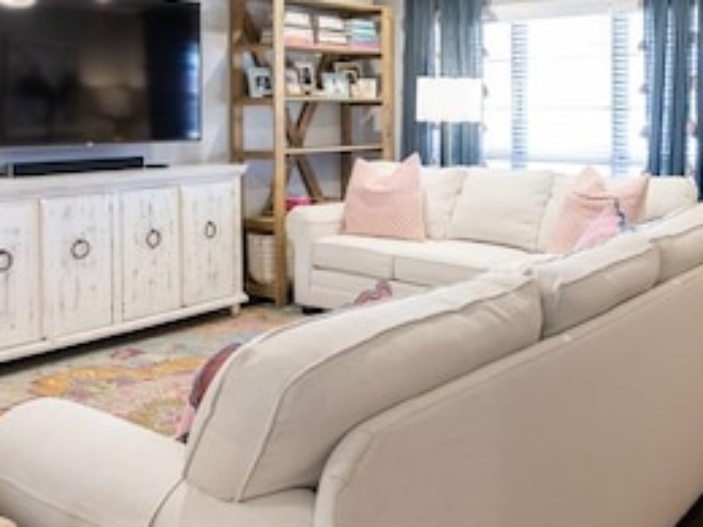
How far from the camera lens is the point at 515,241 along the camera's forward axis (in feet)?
15.6

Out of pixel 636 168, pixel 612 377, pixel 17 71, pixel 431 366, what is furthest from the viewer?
pixel 636 168

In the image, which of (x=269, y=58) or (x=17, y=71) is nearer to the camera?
(x=17, y=71)

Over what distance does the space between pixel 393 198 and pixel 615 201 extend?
1430 mm

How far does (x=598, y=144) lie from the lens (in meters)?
5.42

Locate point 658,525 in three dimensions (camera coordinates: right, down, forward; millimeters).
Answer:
(886, 736, 2383)

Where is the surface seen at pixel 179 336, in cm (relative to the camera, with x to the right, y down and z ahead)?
(-98, 40, 494)

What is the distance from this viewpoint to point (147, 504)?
149cm

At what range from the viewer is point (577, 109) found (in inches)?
215

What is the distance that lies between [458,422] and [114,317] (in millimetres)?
3473

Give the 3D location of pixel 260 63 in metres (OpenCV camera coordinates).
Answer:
(-0.62, -1.40, 5.53)

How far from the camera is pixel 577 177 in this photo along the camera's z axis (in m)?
4.58

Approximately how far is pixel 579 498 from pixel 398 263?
2.78 meters

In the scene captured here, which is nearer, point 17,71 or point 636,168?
point 17,71

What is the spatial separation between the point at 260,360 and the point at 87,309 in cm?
340

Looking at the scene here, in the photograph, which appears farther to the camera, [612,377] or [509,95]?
[509,95]

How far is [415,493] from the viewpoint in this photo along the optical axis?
144cm

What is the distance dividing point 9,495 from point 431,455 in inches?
34.0

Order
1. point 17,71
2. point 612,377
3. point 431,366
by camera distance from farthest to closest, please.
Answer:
point 17,71 > point 612,377 > point 431,366

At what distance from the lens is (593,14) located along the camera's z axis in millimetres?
5262

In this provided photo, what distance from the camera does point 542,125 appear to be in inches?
223

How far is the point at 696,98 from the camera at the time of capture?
471 centimetres

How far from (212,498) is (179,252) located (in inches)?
143
